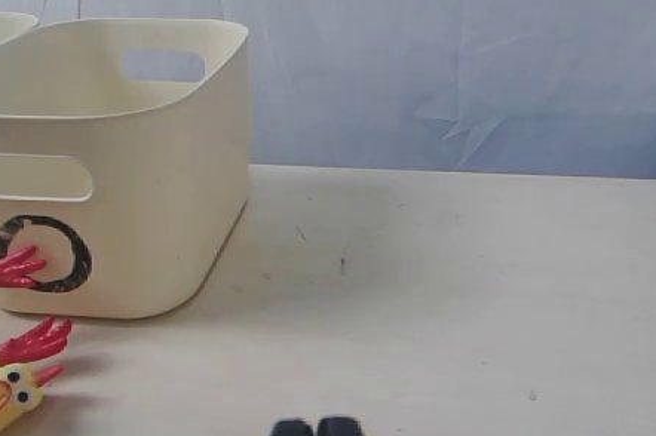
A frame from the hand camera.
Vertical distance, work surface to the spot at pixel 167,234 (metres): 0.061
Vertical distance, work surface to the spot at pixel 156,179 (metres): 0.101
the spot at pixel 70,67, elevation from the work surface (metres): 0.109
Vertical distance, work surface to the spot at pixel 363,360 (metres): 0.000
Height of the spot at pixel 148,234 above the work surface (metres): 0.066
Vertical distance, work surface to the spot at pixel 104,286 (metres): 0.031
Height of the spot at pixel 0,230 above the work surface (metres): 0.071
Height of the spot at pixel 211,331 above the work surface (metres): 0.000
